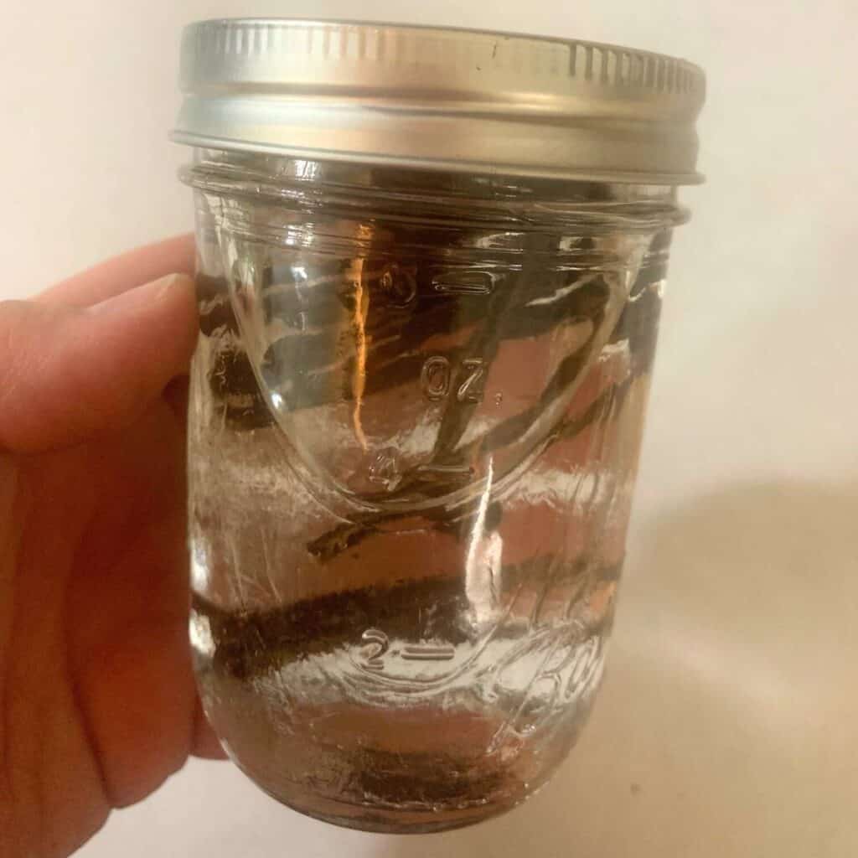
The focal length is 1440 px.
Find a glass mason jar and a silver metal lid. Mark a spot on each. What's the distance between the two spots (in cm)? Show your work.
Glass mason jar: pixel (416, 399), depth ≈ 19.8 cm
Silver metal lid: pixel (438, 100), depth ≈ 17.2 cm
Offset across the image ≈ 3.5 cm
Depth offset = 19.8 − 17.2 = 2.6 cm
Straight-line distance = √(offset across the image² + depth offset²) = √(3.5² + 2.6²) = 4.4 cm
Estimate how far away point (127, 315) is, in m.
0.21
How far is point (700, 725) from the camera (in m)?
0.25
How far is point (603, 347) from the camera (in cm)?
20.0
